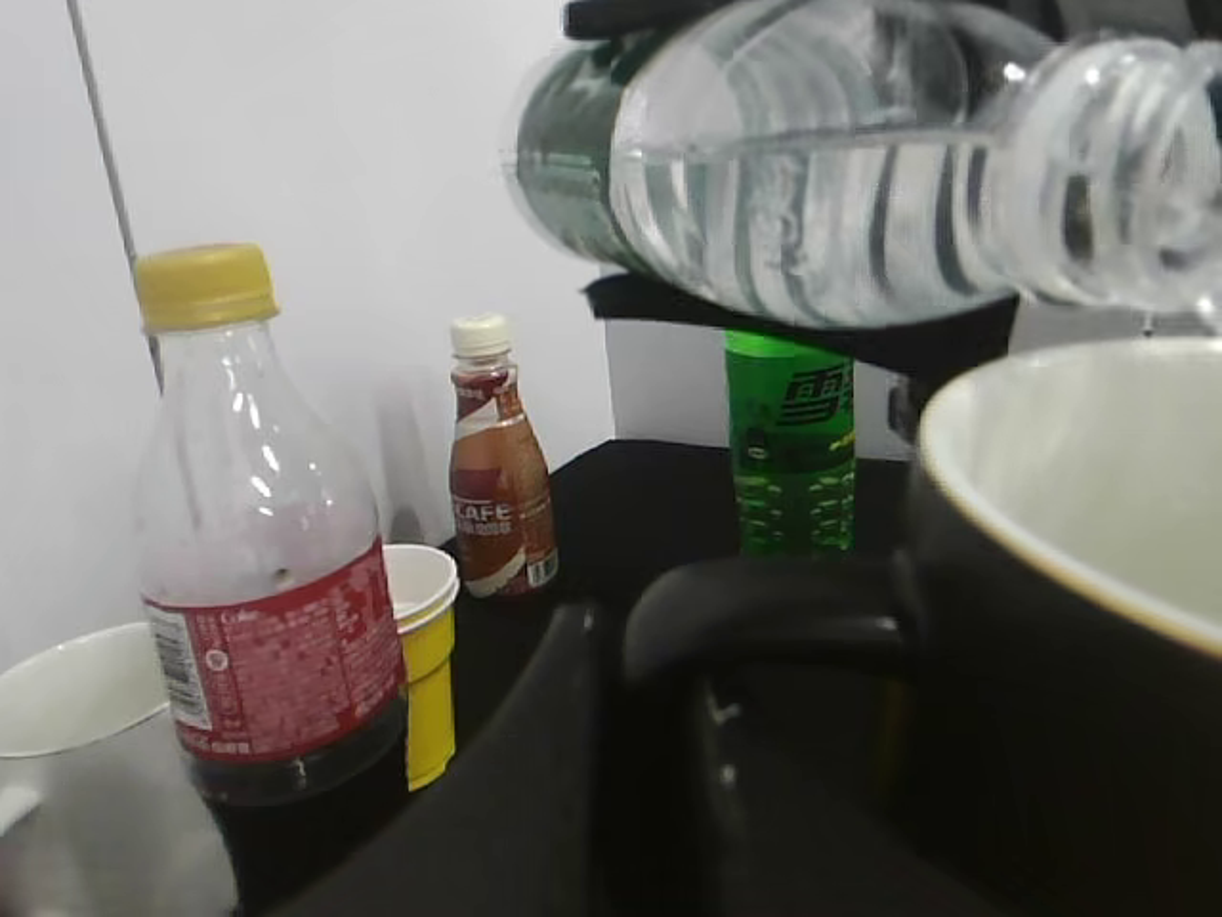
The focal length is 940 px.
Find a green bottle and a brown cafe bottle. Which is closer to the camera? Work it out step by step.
Green bottle: at (787, 440), depth ≈ 45.6 cm
Brown cafe bottle: at (501, 469), depth ≈ 51.1 cm
Comparison: 45.6 < 51.1
Closer: green bottle
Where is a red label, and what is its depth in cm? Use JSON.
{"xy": [296, 669], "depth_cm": 23.6}
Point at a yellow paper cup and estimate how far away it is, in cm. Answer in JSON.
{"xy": [422, 660], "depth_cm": 37.4}
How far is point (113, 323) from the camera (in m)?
0.426
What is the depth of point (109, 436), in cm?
42.9
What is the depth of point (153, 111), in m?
0.436
